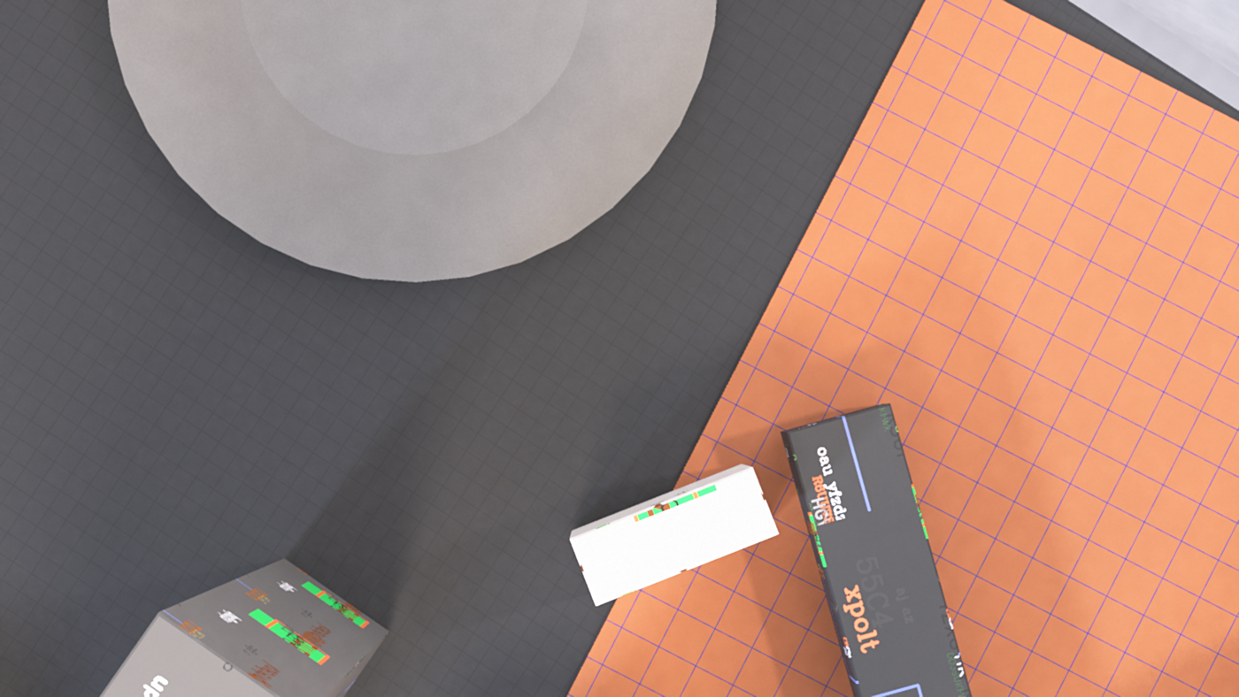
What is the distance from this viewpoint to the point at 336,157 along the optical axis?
1.014m

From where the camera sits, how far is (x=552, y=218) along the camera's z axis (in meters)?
1.007

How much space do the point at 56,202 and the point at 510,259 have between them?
0.186 metres

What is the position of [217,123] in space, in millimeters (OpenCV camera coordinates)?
(-161, -90, 1009)

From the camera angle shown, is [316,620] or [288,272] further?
[288,272]

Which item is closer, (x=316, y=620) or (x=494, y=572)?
(x=316, y=620)

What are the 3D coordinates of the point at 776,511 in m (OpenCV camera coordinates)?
(0.063, 0.066, 1.015)

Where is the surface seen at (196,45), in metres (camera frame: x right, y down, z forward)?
(-0.170, -0.122, 1.011)

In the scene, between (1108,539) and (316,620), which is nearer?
(316,620)

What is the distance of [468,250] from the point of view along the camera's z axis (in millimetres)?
1006

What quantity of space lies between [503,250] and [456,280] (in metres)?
0.027

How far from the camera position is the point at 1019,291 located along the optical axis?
1.019 m

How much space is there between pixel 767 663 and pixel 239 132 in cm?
30.1

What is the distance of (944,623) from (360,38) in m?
0.330

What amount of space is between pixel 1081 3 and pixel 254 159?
90.1cm

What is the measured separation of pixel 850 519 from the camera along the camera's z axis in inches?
38.52

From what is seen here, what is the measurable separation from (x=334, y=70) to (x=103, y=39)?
0.095 m

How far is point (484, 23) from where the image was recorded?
1018mm

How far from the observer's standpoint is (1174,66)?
1759 mm

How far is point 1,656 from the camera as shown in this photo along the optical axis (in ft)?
3.324

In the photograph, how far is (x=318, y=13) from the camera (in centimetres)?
101.8
